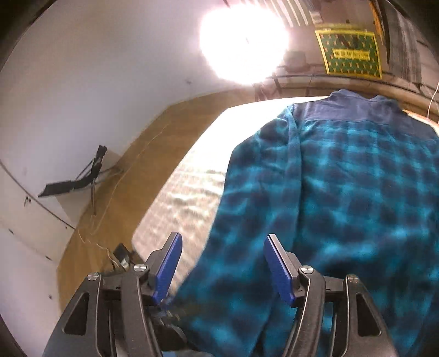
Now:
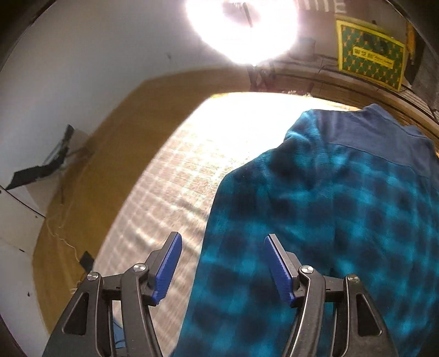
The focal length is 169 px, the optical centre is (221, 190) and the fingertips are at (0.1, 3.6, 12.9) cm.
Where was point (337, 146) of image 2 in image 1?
[308, 121]
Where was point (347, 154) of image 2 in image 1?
[314, 123]
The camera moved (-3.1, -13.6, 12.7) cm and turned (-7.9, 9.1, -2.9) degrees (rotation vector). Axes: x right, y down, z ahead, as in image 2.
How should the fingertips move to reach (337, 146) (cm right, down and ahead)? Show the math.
In image 1: (308, 121)
Lens distortion: too large to triangulate
Depth ≈ 23.0 cm
Right of the camera ≈ 19.7 cm
Down from the camera ≈ -7.5 cm
From the fingertips = (right, down, depth) − fingertips = (19.7, -7.5, 23.0) − (0.1, 3.6, 12.9) = (19.6, -11.1, 10.1) cm
Between the fingers? no
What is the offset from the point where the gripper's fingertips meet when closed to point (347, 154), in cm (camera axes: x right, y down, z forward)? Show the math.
In image 1: (314, 123)
Lens distortion: too large to triangulate
Depth ≈ 21.6 cm
Right of the camera ≈ 20.8 cm
Down from the camera ≈ -6.0 cm
From the fingertips = (right, down, depth) − fingertips = (20.8, -6.0, 21.6) − (0.1, 3.6, 12.9) = (20.7, -9.6, 8.7) cm
Between the fingers? no
